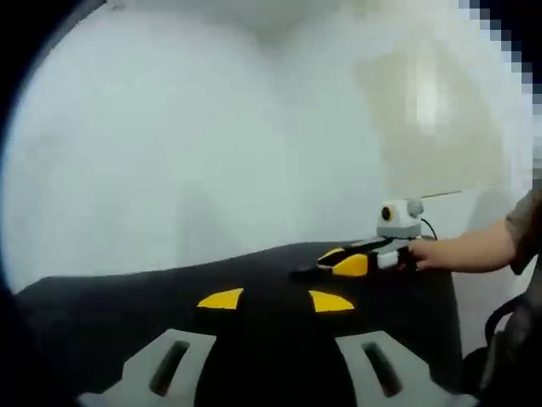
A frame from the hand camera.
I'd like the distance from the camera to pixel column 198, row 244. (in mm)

625

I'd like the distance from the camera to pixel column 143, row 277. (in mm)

392

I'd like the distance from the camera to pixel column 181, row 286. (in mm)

344

